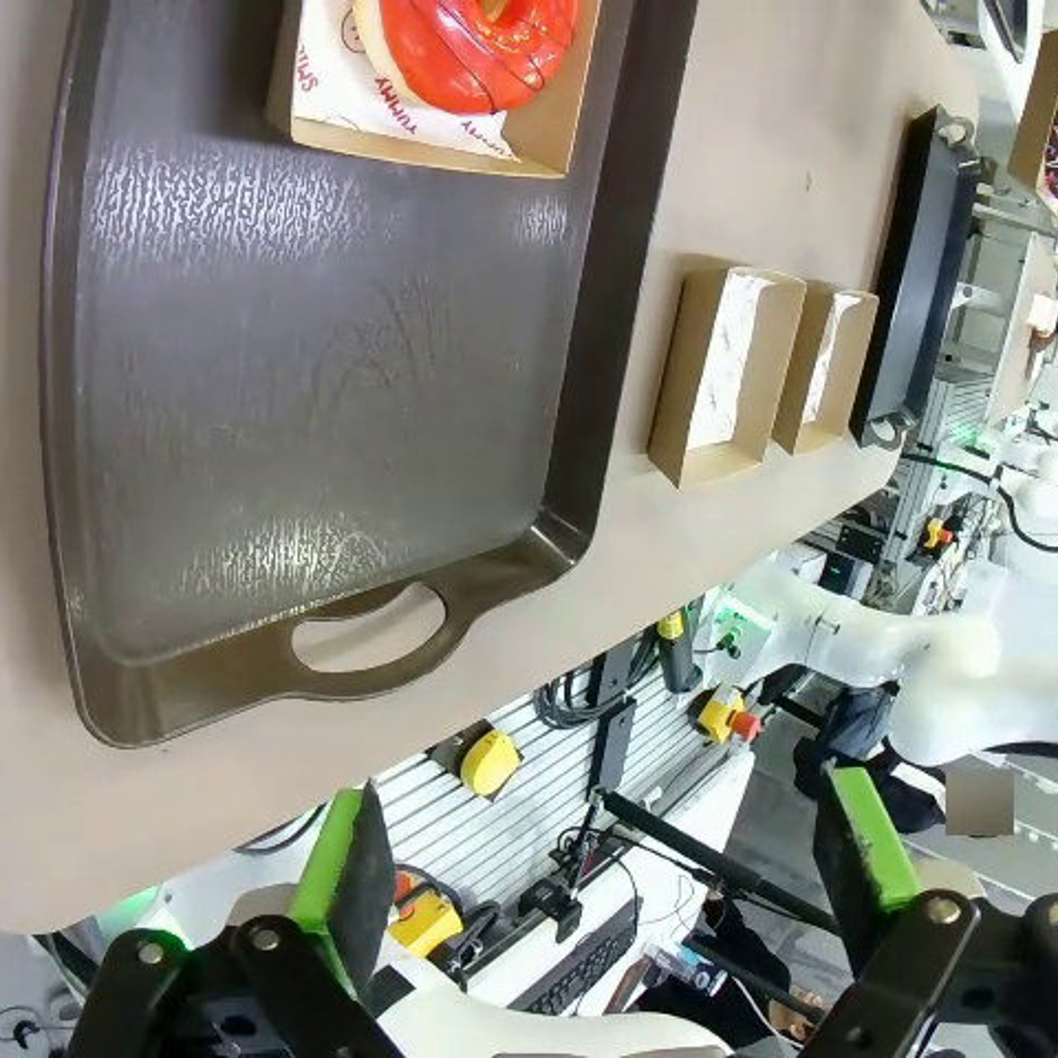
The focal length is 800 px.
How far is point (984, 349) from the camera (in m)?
2.587
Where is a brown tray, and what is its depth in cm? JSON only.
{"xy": [331, 391], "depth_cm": 29.3}
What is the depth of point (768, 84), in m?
0.464
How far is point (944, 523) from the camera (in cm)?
269.5
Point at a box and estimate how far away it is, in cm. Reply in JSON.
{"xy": [757, 336], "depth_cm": 57.9}
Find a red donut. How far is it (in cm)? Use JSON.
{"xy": [468, 56], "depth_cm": 23.3}
